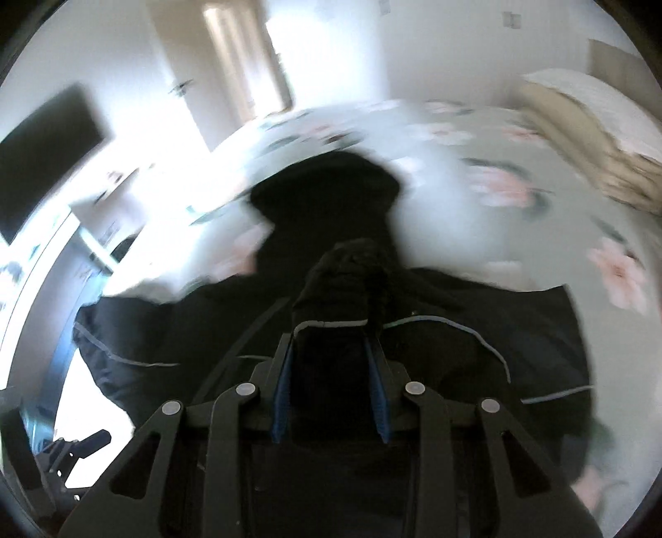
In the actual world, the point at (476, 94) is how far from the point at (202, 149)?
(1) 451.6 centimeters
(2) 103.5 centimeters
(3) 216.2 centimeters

(3)

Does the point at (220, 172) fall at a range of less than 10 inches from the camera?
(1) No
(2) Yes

(1)

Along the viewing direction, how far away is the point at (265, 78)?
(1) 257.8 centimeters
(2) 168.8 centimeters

(1)

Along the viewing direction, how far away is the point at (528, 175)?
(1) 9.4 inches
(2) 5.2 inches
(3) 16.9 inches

(3)

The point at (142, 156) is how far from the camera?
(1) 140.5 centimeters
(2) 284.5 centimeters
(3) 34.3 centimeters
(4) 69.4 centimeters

(1)

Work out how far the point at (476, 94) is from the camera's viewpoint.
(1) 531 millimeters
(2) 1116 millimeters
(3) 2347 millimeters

(2)

